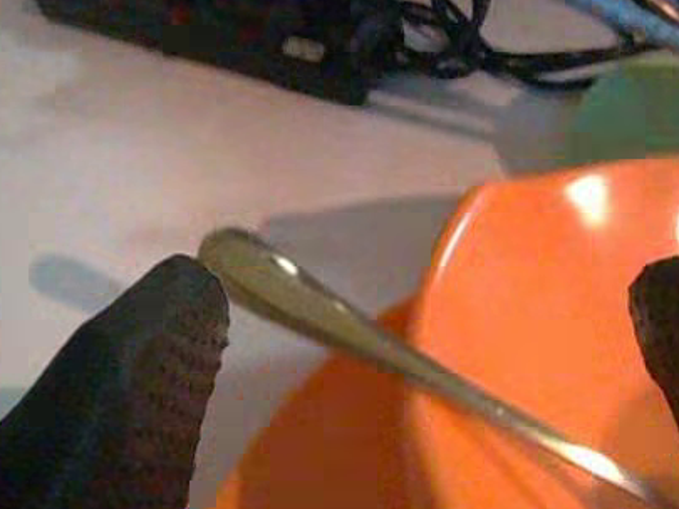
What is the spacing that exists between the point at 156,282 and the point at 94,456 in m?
0.03

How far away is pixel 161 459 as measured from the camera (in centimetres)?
7.8

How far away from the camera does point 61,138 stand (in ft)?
1.11

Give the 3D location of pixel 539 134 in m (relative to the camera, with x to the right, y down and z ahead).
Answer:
(0.101, -0.060, 0.337)

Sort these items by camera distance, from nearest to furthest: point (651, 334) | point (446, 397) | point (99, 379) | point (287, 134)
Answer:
point (99, 379), point (651, 334), point (446, 397), point (287, 134)

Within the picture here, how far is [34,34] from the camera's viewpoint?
1.402 ft

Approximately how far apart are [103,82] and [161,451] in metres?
0.34

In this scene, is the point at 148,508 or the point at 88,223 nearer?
the point at 148,508

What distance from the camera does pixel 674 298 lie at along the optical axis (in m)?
0.09

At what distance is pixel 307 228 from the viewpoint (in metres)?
0.28

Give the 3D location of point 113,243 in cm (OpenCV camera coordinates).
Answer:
(-9.2, -0.4, 27.9)

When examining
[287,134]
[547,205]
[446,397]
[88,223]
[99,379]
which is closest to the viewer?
[99,379]

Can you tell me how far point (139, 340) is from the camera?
76 millimetres

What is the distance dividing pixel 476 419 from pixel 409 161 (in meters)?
0.20

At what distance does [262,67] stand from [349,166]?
0.10 m

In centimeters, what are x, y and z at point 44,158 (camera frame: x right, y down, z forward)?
(-13.9, -4.5, 32.5)

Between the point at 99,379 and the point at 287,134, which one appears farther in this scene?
the point at 287,134

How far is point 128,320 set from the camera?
0.08 metres

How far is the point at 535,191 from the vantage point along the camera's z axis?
0.18 metres

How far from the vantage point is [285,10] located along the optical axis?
33.8cm

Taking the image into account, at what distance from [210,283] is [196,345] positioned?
10mm

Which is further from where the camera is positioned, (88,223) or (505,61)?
(505,61)

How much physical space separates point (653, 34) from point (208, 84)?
24.0cm
